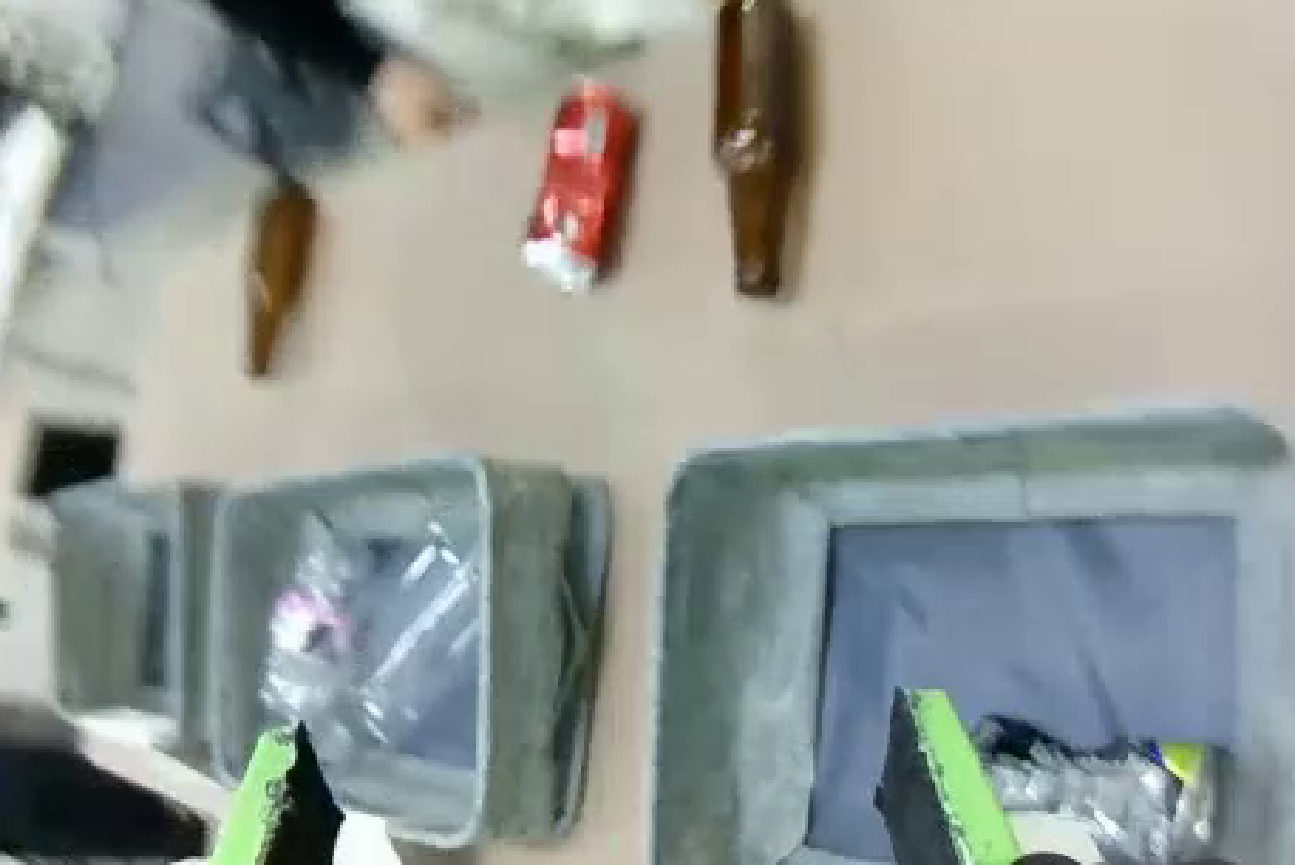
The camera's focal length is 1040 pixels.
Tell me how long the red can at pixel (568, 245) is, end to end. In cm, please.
13.8 cm

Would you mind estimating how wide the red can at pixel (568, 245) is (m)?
0.053 m

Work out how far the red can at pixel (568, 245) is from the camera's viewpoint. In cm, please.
63.8 cm

